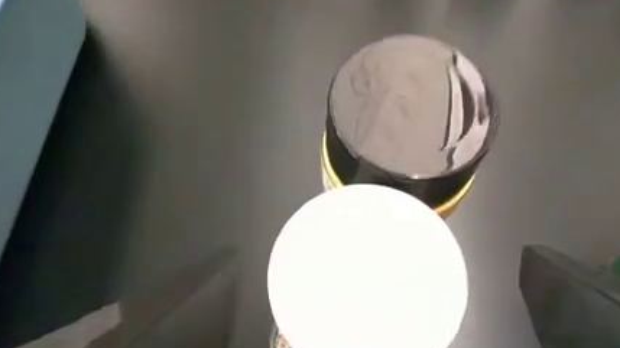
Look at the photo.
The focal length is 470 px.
With image rows numbered from the top starting at zero, is the row number of the dark-lidded jar at 409,113 smaller than that of the white-lidded jar at 366,283? Format: JSON
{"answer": "yes"}
If one arm comes in from the left edge of the photo and another from the right, which arm is farther from the dark-lidded jar at 409,113, left or right? Format: JSON
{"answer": "left"}
Suppose the image is mirrored across its vertical midline. Is the dark-lidded jar at 409,113 then left or right of centre? Format: JSON
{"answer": "left"}
